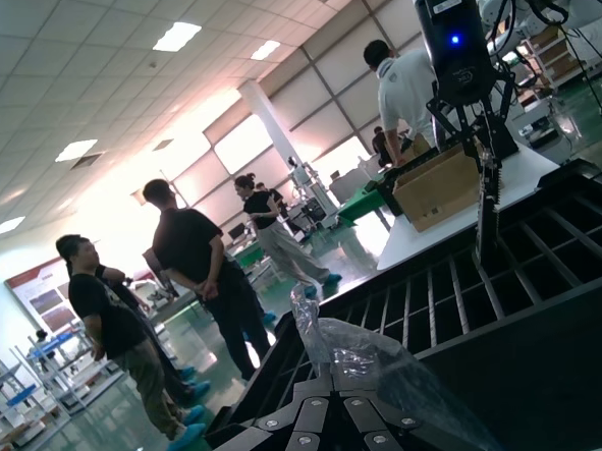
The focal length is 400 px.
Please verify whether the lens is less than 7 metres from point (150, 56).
yes
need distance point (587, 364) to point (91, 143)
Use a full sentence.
Measured point to point, point (587, 364) and point (91, 143) are 6.56 metres apart.
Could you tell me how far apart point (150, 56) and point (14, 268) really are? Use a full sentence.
The straight-line distance between point (150, 56) and point (14, 268) is 4.26 metres.
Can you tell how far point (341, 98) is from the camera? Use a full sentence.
The depth of point (341, 98) is 6.96 metres.
